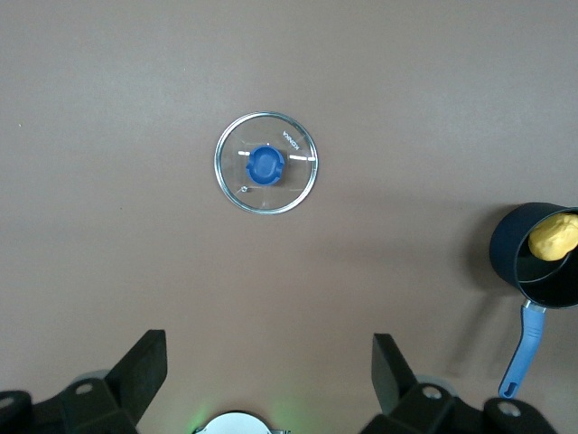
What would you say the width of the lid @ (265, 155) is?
roughly 17.4 centimetres

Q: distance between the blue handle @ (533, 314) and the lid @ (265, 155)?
roughly 51.3 centimetres

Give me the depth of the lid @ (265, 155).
roughly 52.3 centimetres

